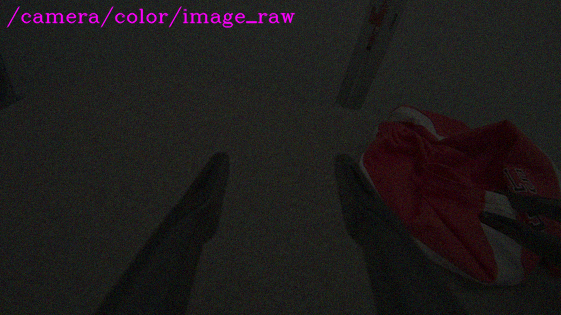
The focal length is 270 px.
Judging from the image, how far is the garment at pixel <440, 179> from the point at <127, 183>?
approximately 29 cm
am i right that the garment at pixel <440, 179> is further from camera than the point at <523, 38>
no
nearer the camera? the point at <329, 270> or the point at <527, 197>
the point at <329, 270>
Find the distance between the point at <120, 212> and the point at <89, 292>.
approximately 6 cm
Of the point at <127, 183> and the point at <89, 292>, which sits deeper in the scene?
the point at <127, 183>
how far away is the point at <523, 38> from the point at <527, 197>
approximately 65 cm
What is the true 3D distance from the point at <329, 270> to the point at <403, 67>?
approximately 66 cm
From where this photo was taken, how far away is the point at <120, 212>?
approximately 20 cm
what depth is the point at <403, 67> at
approximately 69 cm
